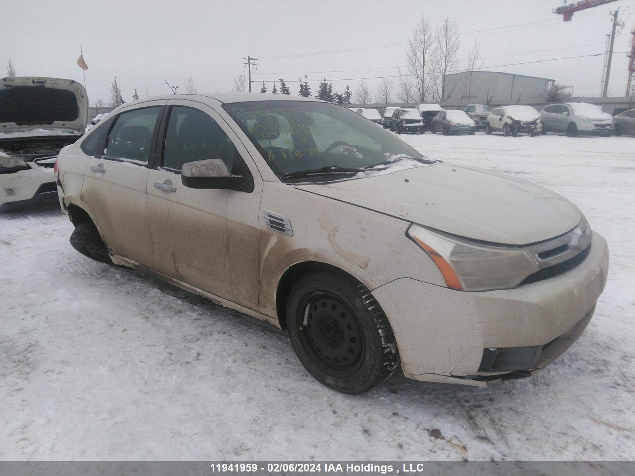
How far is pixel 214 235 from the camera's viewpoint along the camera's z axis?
2.85 meters

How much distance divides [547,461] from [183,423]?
5.63 feet

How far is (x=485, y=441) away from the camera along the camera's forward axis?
2139 mm

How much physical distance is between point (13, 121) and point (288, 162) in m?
6.42

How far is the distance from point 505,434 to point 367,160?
1765mm

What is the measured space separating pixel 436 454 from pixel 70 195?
3787 millimetres

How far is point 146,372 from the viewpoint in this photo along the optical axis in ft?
8.87

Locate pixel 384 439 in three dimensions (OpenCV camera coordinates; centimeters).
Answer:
(32, 97, 216)

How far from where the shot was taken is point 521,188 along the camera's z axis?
288cm

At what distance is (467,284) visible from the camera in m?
1.97

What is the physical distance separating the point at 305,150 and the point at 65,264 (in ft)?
10.3

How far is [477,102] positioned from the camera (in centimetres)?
4912

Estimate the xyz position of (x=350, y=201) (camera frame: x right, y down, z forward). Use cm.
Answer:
(17, -19, 229)

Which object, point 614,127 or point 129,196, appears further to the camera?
point 614,127

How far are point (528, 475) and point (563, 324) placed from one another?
27.0 inches

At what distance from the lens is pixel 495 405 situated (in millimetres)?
2398

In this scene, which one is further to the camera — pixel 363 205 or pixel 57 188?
pixel 57 188

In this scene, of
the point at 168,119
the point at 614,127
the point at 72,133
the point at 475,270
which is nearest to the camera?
the point at 475,270

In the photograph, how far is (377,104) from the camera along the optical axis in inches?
1962

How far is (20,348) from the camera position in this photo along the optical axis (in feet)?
9.73

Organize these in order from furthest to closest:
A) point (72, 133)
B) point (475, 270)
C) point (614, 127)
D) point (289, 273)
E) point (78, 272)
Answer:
point (614, 127)
point (72, 133)
point (78, 272)
point (289, 273)
point (475, 270)

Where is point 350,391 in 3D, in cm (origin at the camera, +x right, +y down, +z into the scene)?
(18, 82, 241)

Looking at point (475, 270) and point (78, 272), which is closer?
point (475, 270)
